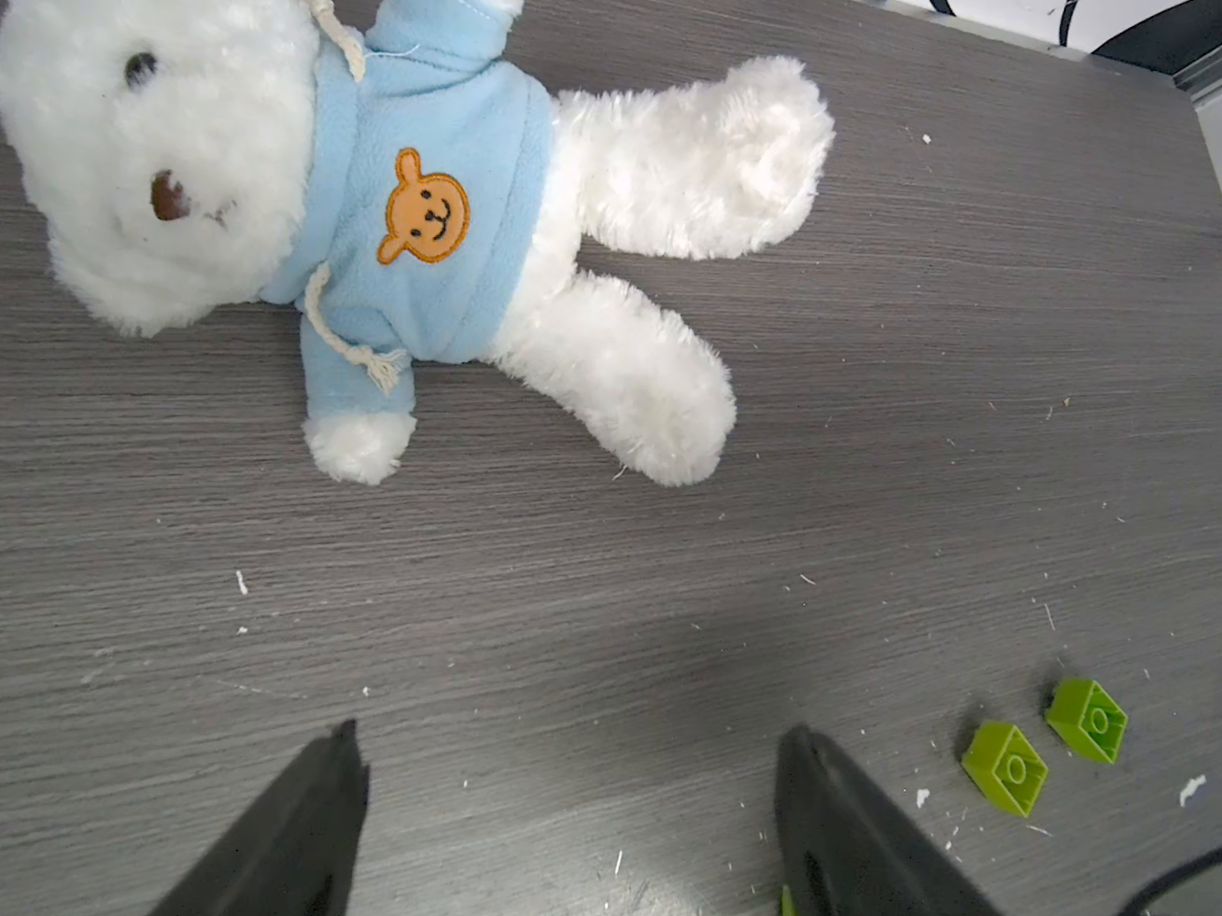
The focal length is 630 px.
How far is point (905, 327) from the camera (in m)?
0.43
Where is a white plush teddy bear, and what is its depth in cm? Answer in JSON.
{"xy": [258, 154], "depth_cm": 19.9}
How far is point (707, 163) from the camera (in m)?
0.25
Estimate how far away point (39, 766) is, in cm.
22.8
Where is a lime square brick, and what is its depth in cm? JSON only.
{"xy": [1004, 765], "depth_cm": 34.7}
